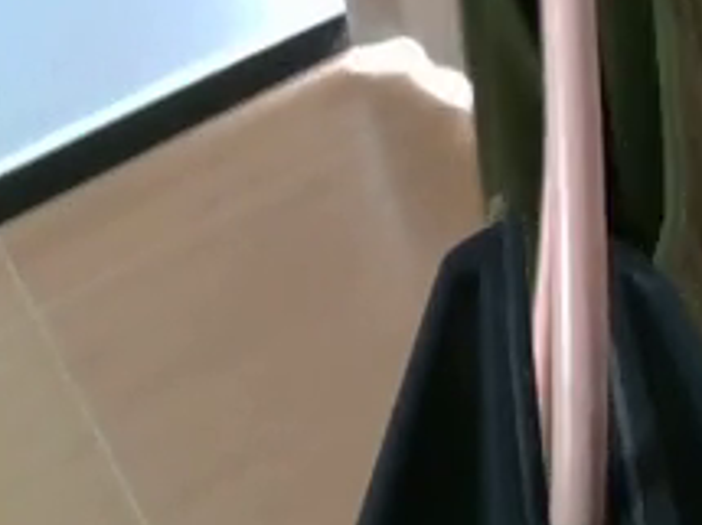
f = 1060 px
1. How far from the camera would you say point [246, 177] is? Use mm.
I'd estimate 1812 millimeters.
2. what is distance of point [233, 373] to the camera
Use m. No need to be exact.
I'd estimate 1.51 meters.
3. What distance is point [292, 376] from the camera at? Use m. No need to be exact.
Looks like 1.48 meters.
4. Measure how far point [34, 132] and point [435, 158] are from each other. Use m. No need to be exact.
About 0.70 meters apart.
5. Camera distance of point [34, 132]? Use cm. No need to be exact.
Somewhere near 188 centimeters.
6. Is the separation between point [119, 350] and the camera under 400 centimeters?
Yes.
